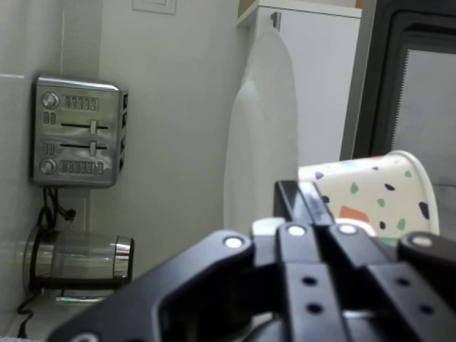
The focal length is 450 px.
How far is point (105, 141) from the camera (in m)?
1.017
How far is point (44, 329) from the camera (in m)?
0.956
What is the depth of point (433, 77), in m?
0.558
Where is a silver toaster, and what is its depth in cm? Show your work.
Location: (80, 125)
Endpoints: (77, 186), (82, 80)
Span in pixels = sqrt((82 - 77)^2 + (186 - 80)^2) = 106 px
True span ≈ 24.0 cm
Depth = focal length * true span / span in pixels = 450 * 24.0 / 106 = 101.9 cm
